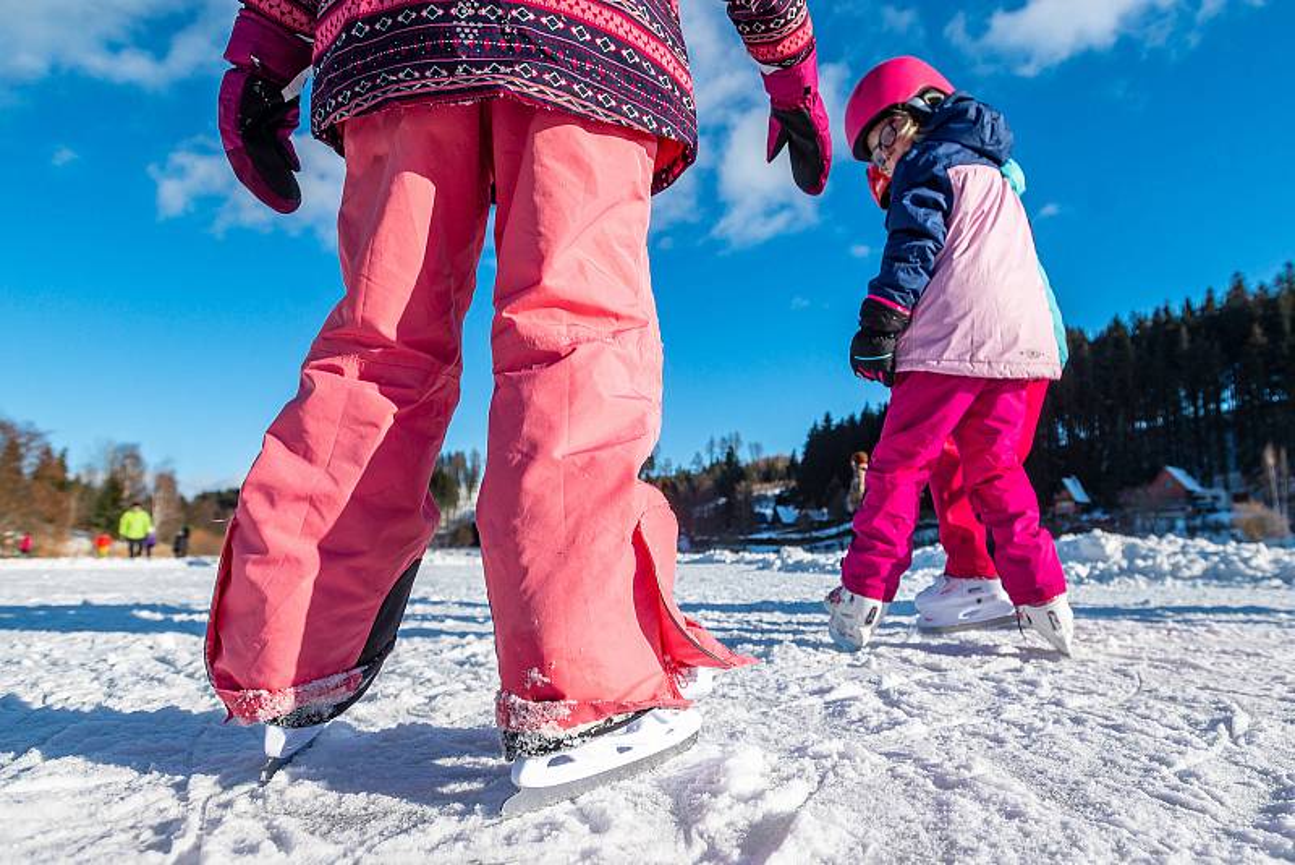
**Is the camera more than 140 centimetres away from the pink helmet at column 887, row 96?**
Yep

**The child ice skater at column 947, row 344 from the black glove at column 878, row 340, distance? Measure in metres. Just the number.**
0.129

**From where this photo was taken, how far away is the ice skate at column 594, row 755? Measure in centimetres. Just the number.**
85.7

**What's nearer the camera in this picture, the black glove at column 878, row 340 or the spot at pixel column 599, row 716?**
spot at pixel column 599, row 716

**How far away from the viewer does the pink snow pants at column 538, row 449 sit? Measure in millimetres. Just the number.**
873

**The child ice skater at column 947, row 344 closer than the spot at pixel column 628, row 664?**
Nope

